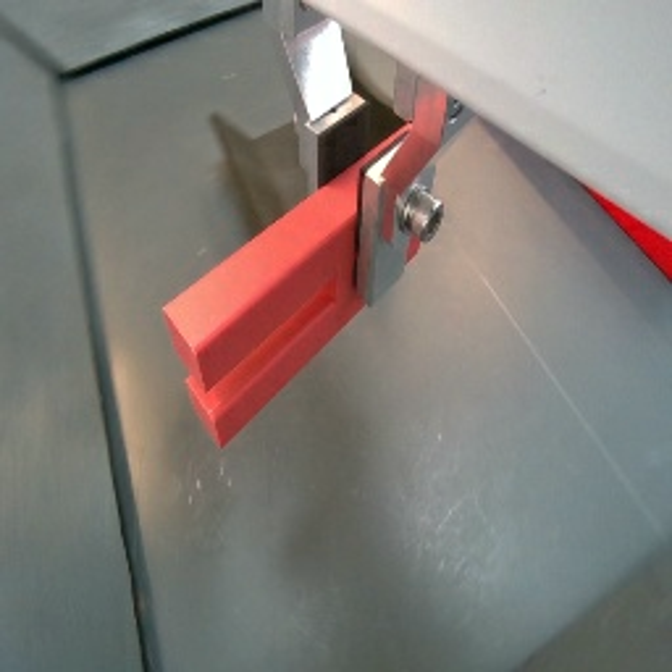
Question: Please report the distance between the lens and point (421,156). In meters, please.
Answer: Estimated at 0.115 m.

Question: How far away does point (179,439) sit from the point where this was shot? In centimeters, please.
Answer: 24.4 cm or so.

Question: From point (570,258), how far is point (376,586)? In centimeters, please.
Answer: Estimated: 21.3 cm.

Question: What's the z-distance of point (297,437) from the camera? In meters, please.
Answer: I'd say 0.241 m.

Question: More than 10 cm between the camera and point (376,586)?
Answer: Yes

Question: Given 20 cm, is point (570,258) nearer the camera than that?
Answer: No

